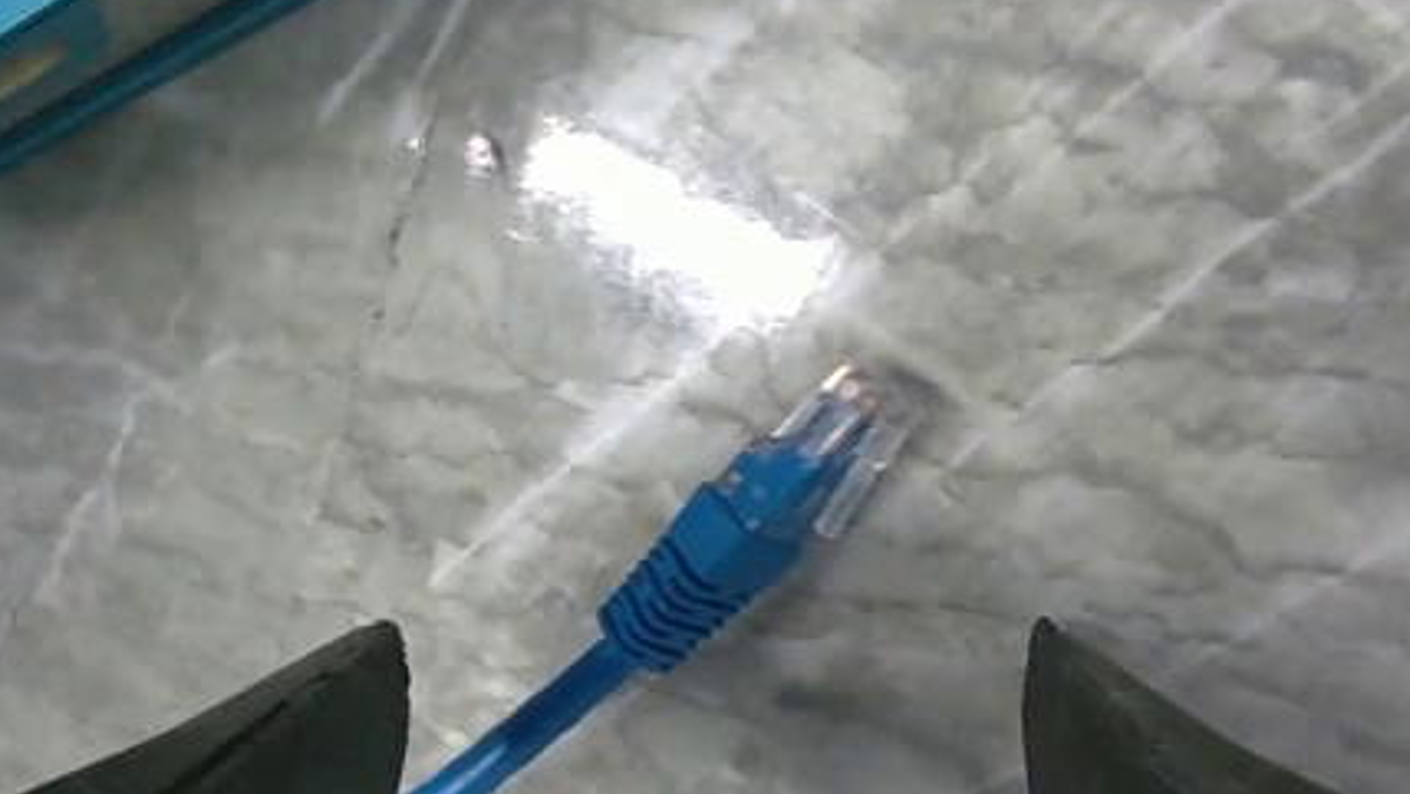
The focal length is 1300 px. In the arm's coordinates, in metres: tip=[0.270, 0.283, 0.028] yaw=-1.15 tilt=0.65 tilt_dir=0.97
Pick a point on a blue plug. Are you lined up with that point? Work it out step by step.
Blue plug: at (789, 492)
Where the gripper would land if lowered straight down: (718, 648)
Gap right in the image ≈ 0.009 m
Gap up in the image ≈ 0.021 m
Image right, in the arm's axes = (cos(yaw), sin(yaw)) = (cos(-1.15), sin(-1.15)) = (0.408, -0.913)
Image up, in the arm's axes = (-sin(yaw), cos(yaw)) = (0.913, 0.408)
Move = gap right × image right + gap up × image up = 0.009 × (0.408, -0.913) + 0.021 × (0.913, 0.408) = (0.023, 0.000) m
New position = tip + move = (0.270, 0.283) + (0.023, 0.000) = (0.293, 0.283) m
Distance to move = √(0.023² + 0.000²) = 0.023 m
Lined up (within 0.02 m)? 0.023 ≥ 0.02, so no
